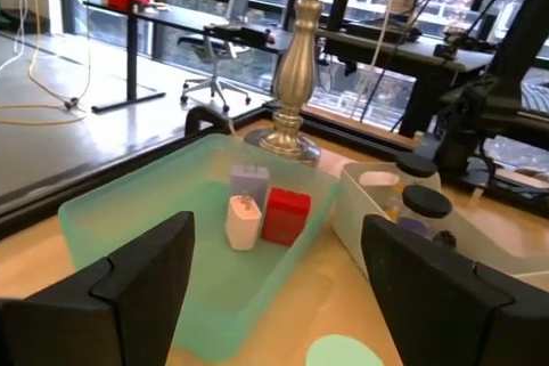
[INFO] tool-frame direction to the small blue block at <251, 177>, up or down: down
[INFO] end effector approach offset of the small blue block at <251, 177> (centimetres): 31
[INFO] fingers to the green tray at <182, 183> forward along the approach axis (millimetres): 321
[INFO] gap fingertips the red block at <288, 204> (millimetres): 291
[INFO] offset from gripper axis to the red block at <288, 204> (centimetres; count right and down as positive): (4, 12)
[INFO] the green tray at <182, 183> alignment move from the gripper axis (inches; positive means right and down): (-3, 5)
